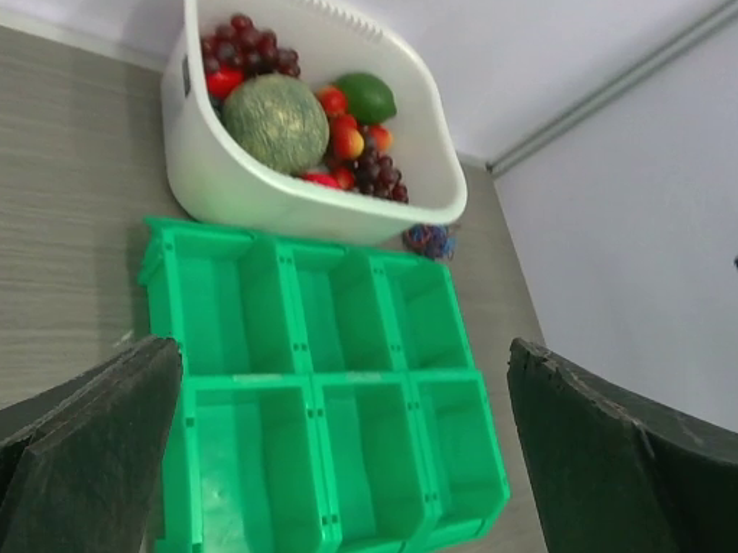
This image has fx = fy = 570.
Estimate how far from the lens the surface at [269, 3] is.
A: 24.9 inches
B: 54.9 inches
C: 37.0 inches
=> A
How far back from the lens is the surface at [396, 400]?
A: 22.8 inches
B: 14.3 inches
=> A
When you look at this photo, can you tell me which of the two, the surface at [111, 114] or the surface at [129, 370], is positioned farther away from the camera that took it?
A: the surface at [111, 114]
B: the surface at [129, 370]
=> A
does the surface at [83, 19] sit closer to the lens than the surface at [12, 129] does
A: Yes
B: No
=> B
